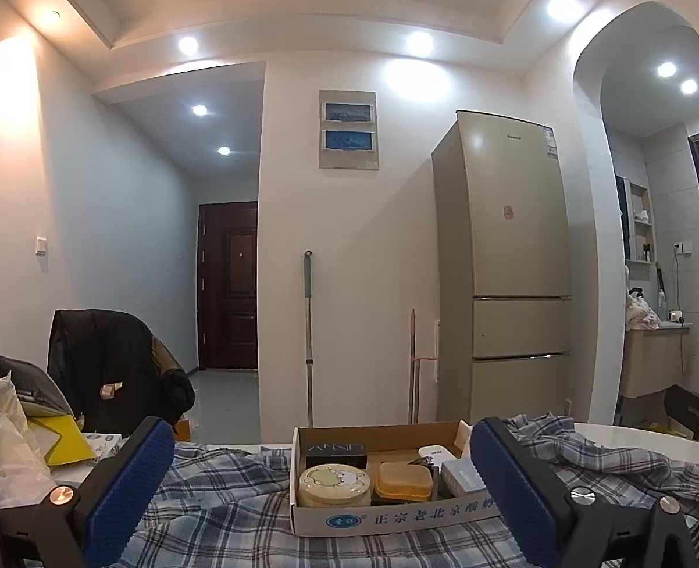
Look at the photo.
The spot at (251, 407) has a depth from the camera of 286.0 centimetres.
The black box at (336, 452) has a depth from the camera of 36.5 centimetres.
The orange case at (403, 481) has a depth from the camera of 32.3 centimetres.
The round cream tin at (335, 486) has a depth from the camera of 29.3 centimetres.
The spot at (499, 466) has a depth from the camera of 8.8 centimetres.
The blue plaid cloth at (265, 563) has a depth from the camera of 22.8 centimetres.
